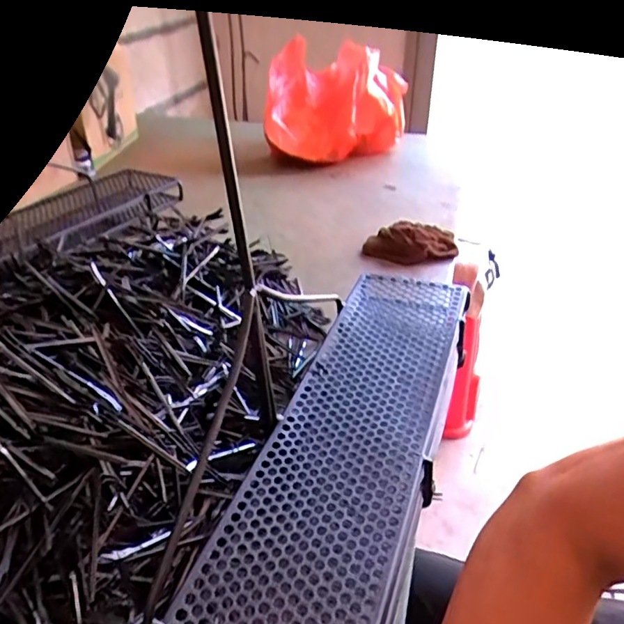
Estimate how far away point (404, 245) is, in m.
0.904
